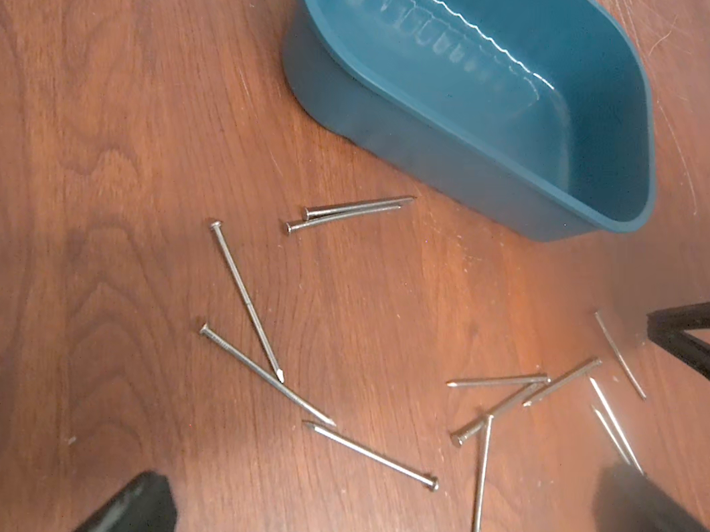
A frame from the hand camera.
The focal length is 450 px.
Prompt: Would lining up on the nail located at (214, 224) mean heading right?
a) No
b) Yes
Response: a)

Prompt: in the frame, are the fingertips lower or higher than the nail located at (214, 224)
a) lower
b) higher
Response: a)

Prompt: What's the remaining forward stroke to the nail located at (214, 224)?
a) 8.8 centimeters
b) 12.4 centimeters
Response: b)

